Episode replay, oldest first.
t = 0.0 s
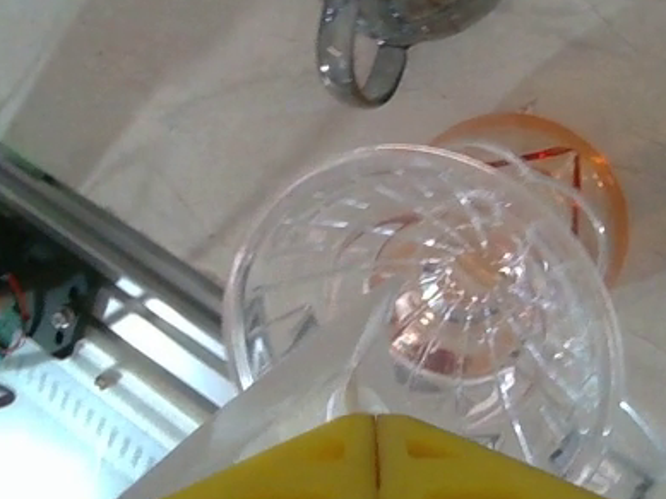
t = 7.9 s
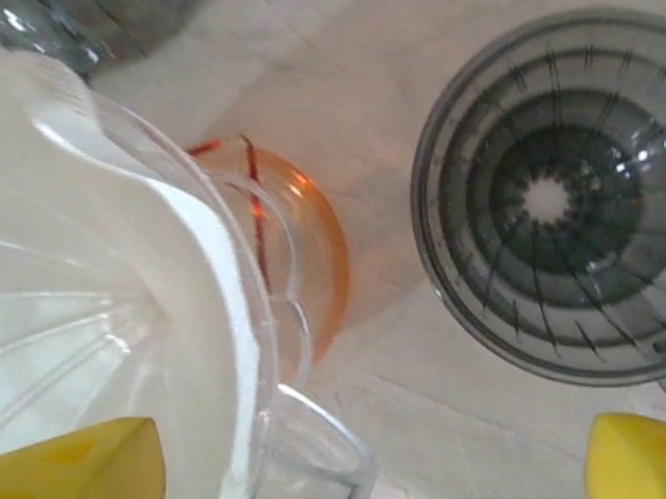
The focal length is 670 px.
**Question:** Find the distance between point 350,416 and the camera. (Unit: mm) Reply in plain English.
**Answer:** Point 350,416 lies at roughly 280 mm from the camera.

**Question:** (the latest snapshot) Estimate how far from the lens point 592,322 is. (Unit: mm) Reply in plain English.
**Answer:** Measured from the camera, point 592,322 is 209 mm away.

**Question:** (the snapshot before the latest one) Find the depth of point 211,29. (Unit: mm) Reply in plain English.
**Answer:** The photo places point 211,29 at a depth of 363 mm.

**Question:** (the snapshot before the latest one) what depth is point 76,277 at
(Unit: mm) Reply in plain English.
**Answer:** Point 76,277 sits 435 mm from the camera.

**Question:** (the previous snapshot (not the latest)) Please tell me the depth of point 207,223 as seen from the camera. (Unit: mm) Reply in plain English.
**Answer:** Point 207,223 has a depth from the camera of 391 mm.

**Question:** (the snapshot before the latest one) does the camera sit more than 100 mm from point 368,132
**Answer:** yes

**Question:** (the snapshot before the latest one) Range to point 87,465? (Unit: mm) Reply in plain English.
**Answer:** Point 87,465 has a depth from the camera of 478 mm.

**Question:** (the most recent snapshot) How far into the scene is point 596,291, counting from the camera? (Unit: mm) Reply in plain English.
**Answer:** Relative to the camera, point 596,291 sits at a depth of 221 mm.

